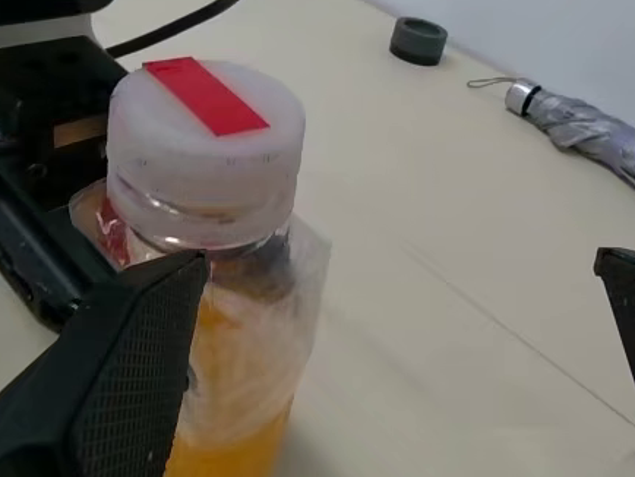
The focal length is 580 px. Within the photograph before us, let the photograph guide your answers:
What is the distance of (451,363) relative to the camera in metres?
0.32

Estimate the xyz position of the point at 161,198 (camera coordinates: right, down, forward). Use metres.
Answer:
(-0.031, -0.008, 0.118)

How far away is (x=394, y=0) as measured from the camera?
0.79m

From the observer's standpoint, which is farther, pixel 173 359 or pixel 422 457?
pixel 422 457

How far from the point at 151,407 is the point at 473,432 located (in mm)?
244

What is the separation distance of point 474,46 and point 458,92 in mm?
137

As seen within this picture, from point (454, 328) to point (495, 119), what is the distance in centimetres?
33.0

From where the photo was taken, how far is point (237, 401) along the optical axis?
0.472 feet

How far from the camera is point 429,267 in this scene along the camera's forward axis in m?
0.38

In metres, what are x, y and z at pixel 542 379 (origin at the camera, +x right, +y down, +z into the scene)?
(0.127, 0.080, 0.323)

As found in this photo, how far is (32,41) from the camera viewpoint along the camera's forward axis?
0.563 ft

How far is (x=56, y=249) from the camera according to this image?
137 millimetres

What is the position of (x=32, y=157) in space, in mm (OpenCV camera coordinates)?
(-78, -22, 159)

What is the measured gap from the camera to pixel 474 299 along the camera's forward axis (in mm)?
366

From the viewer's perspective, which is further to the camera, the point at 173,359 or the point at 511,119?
the point at 511,119

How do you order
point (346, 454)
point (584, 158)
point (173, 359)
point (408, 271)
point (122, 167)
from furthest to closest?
point (584, 158) > point (408, 271) > point (346, 454) > point (122, 167) > point (173, 359)

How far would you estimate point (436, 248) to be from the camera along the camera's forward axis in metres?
0.40

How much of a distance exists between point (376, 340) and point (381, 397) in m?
0.04

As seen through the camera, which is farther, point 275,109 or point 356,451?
point 356,451

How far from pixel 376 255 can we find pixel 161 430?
1.003ft

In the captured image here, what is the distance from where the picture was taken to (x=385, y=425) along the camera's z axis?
0.28m

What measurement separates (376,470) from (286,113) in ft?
0.63

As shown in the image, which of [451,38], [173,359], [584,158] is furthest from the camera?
[451,38]
